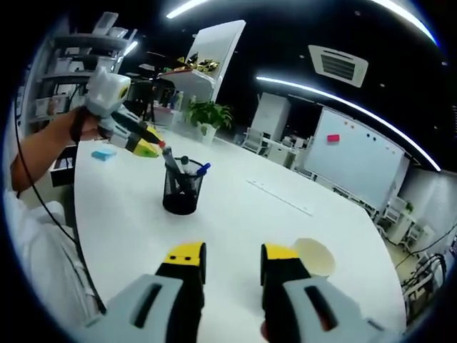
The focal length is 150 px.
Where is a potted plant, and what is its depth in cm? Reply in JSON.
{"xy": [208, 116], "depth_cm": 96.0}
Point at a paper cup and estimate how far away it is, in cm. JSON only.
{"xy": [316, 257], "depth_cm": 15.3}
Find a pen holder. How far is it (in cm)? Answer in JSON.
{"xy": [181, 189], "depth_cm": 27.7}
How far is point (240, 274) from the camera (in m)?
0.202
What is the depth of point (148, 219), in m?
0.249
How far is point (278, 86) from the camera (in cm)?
460.2
